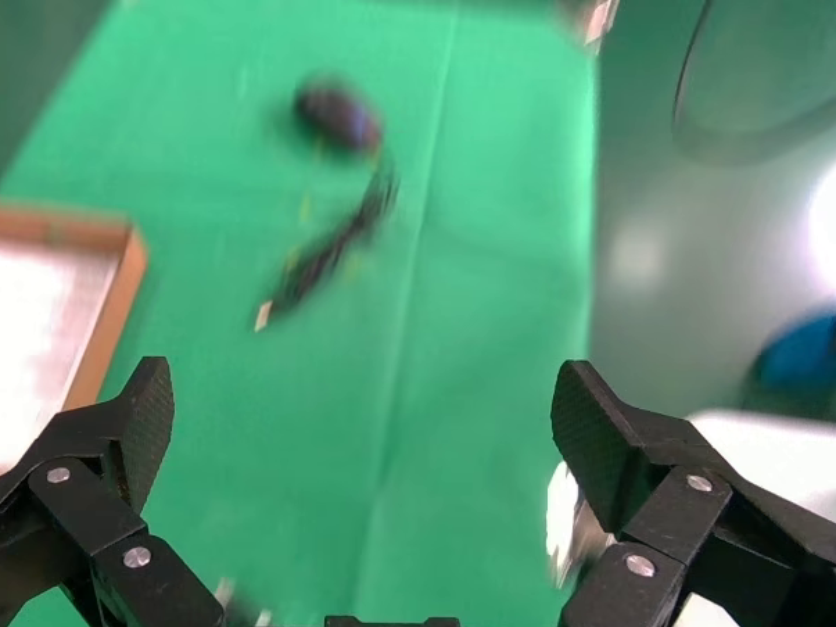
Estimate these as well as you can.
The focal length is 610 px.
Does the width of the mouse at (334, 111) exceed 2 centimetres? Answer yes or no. Yes
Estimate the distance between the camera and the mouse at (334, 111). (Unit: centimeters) 56.4 centimetres
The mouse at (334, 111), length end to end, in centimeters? 9.1 centimetres
